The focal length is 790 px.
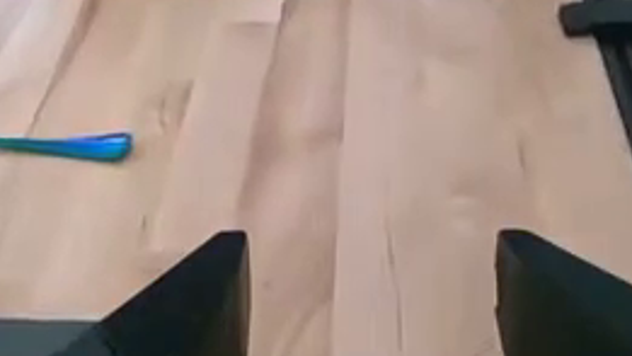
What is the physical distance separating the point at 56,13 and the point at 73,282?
0.785 feet

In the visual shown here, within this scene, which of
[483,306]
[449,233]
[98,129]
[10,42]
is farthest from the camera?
[10,42]

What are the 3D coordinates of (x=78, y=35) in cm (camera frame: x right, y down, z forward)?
(-15.8, -9.5, 51.3)

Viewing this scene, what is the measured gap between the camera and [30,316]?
0.360 meters

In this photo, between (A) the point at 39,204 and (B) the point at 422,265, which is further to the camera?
(A) the point at 39,204

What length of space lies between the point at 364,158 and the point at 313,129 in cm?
3.7

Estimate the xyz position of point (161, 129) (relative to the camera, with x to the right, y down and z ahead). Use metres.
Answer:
(-0.088, -0.028, 0.442)

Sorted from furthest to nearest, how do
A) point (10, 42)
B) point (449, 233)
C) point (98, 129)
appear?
point (10, 42) → point (98, 129) → point (449, 233)

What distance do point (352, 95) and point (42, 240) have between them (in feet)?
0.607

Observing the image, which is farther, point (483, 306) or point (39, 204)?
point (39, 204)

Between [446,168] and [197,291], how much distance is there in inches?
12.89

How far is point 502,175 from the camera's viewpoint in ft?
1.298

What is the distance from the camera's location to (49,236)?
0.393 meters

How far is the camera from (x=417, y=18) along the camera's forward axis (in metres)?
0.494

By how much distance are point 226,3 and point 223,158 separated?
0.149m

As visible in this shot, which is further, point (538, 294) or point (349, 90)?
point (349, 90)

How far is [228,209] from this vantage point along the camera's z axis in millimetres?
395

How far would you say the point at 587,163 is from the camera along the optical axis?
0.398 meters

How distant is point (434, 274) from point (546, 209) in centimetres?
6.7

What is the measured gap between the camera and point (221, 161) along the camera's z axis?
0.419 meters

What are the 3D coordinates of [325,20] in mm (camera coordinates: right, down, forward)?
(6, -102, 501)

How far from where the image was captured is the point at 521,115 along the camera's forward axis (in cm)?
42.6

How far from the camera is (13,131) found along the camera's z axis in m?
0.452
